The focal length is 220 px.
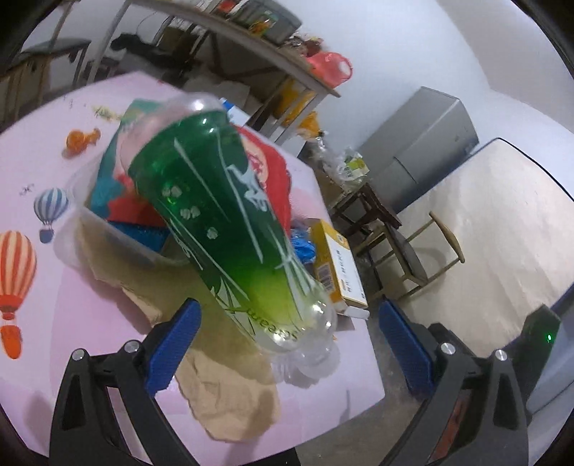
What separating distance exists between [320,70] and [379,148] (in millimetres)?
1289

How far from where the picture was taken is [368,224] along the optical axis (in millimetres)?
1463

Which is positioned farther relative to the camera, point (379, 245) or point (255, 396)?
point (379, 245)

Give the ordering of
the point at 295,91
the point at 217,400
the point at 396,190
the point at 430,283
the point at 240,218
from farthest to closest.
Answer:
1. the point at 396,190
2. the point at 295,91
3. the point at 430,283
4. the point at 217,400
5. the point at 240,218

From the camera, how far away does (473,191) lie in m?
1.29

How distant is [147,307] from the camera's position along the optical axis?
0.11 m

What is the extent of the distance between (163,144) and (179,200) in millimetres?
27

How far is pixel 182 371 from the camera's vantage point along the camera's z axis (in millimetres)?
126

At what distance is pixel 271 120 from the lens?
161.0cm

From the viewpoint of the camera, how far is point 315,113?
1683 millimetres

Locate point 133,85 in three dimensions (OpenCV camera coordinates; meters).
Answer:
(-0.374, -0.382, 0.337)

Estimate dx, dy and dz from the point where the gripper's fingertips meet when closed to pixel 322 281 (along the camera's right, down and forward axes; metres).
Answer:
(0.042, 0.013, 0.126)

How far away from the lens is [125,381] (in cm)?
4.3

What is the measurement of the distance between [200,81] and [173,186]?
1.39 meters

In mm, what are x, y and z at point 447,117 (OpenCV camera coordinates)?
(1404, -1080, 1316)

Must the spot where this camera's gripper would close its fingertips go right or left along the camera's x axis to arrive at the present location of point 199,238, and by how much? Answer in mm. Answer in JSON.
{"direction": "left", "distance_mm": 40}

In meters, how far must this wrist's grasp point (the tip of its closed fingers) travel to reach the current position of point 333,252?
0.15

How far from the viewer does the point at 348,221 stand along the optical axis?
1950 mm

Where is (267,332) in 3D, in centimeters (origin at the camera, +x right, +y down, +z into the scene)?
(-1.1, 5.2, 11.8)

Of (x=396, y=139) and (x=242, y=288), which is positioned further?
(x=396, y=139)

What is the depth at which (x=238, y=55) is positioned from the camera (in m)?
1.33

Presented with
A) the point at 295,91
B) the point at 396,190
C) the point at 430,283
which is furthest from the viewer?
the point at 396,190

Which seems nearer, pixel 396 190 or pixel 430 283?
pixel 430 283

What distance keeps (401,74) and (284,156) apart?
217.4cm

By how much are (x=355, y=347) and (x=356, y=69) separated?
7.746ft

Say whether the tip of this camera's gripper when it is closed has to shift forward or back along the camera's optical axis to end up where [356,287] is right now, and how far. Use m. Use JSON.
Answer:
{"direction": "forward", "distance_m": 0.133}

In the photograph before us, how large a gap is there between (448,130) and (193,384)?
225.6cm
